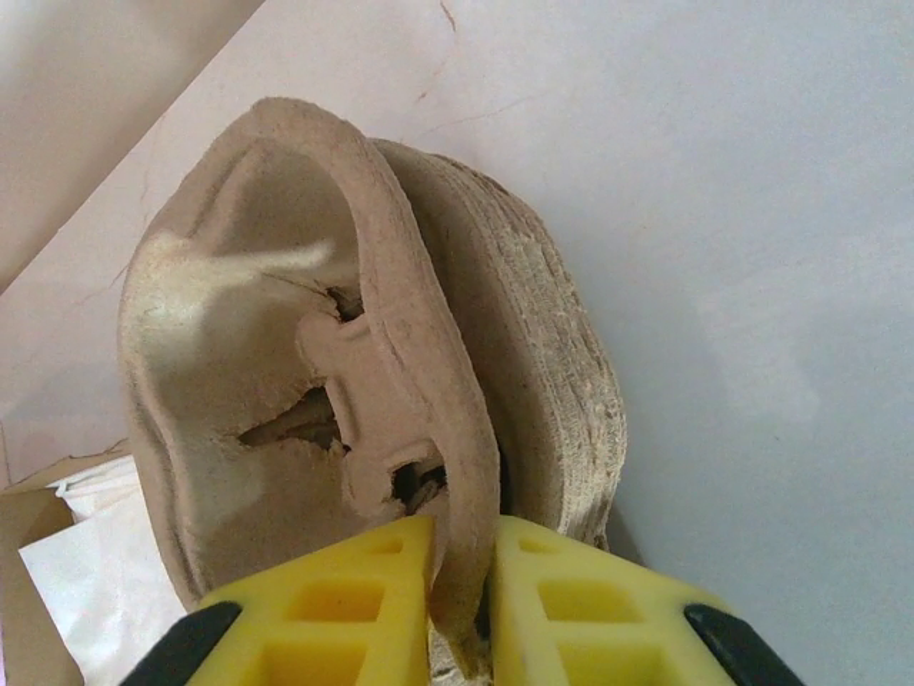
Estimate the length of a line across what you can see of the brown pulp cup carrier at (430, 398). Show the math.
Physical size: about 11.4 cm
Edge pixels: (120, 323), (622, 446)
Apparent size = sqrt((622 - 120)^2 + (446 - 323)^2) = 517 px
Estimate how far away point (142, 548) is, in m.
0.259
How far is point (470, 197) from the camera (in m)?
0.104
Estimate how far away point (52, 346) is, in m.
0.391
